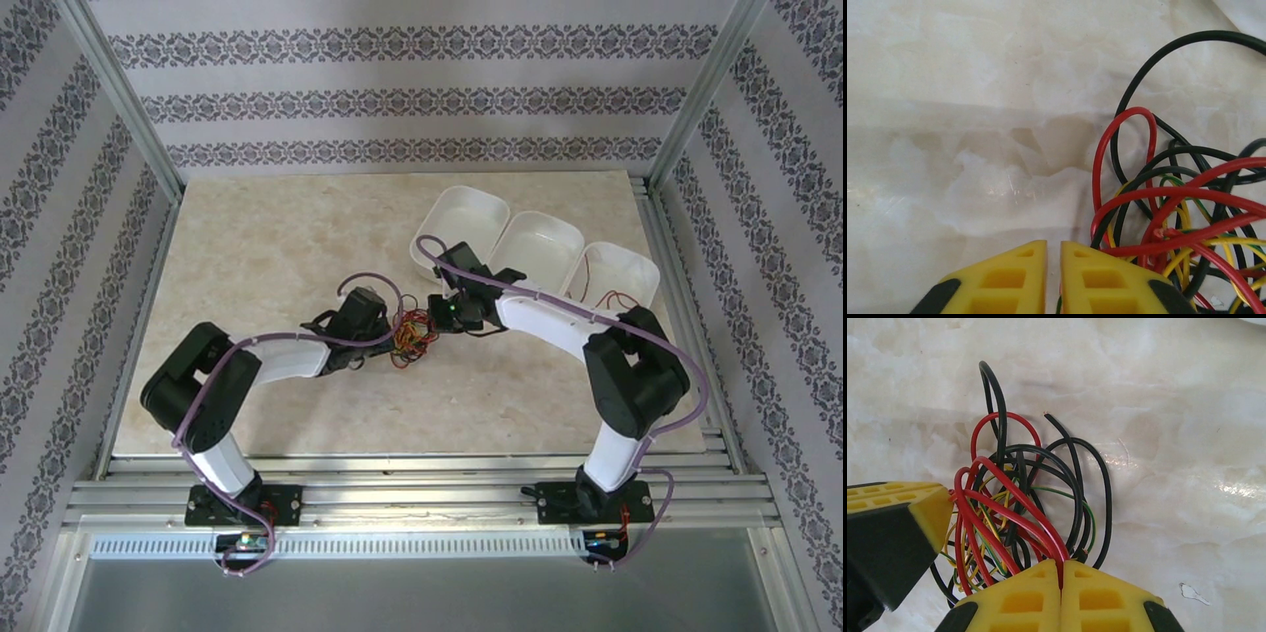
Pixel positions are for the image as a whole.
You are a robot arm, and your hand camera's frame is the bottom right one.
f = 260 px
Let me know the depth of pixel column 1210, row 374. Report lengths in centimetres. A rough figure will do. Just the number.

13

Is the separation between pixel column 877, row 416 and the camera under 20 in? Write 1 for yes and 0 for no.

1

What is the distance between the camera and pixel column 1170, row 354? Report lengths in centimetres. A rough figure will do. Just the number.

13

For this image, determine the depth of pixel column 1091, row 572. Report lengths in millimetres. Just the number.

80

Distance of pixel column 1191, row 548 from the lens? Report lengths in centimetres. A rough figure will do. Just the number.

14

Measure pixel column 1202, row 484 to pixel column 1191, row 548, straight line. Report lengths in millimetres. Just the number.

35

